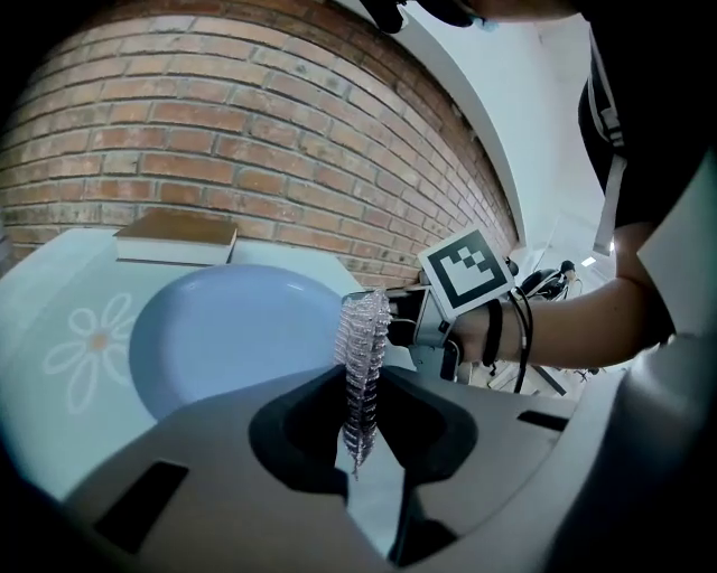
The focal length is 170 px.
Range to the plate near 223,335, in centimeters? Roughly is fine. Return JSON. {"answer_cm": 16}
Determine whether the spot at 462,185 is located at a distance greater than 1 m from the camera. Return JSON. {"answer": false}
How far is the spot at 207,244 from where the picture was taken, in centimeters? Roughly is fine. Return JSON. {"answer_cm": 23}
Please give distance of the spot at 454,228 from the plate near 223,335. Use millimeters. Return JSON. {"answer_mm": 1004}
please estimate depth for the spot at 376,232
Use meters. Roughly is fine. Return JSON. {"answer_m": 0.58}
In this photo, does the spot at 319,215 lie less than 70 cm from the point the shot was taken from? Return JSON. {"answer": true}
